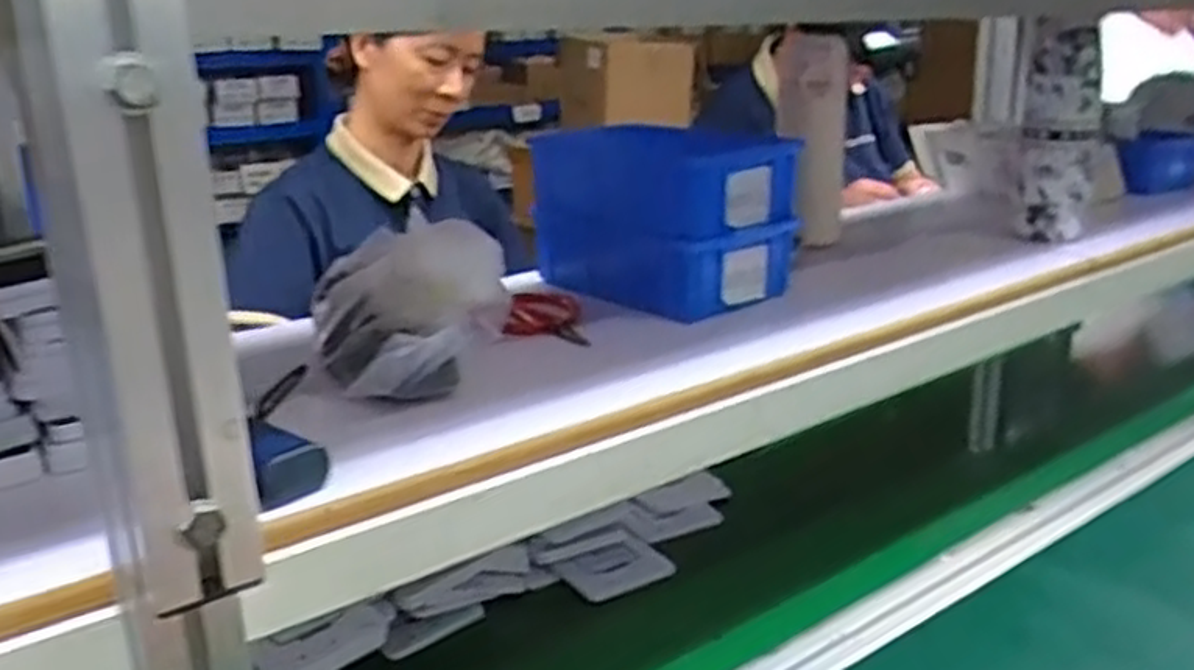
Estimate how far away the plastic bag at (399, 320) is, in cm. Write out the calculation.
Edge pixels: (312, 309), (510, 309)
True size: about 12.1 cm
Size in pixels = 510 - 312 = 198 px
Focal length: about 1010 px
Distance from the camera = focal length * true size / size in pixels = 1010 * 12.1 / 198 = 61.7 cm
